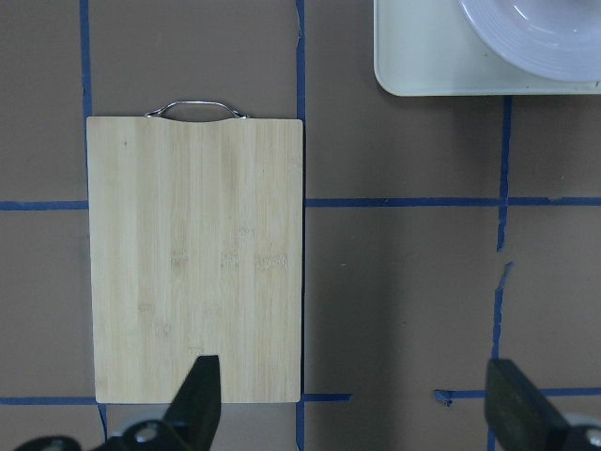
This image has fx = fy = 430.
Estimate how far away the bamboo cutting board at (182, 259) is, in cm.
50.6
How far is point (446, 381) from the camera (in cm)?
54.2
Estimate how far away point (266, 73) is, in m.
0.499
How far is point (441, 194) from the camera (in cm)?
51.8
